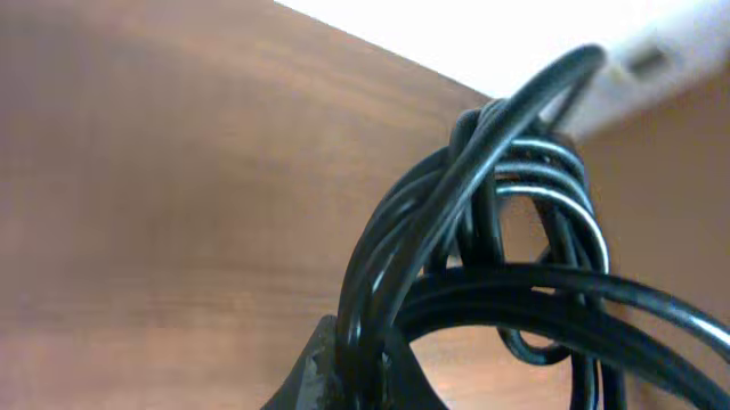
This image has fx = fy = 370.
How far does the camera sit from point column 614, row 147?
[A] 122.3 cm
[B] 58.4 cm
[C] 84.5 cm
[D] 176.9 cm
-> C
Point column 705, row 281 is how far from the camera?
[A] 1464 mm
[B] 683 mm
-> B
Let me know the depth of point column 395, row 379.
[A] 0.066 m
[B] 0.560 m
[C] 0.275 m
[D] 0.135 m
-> A
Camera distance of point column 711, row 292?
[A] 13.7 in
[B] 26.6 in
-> B
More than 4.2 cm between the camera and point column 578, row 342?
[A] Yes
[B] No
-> A
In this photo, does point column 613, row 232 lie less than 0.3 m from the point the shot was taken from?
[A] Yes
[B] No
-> B
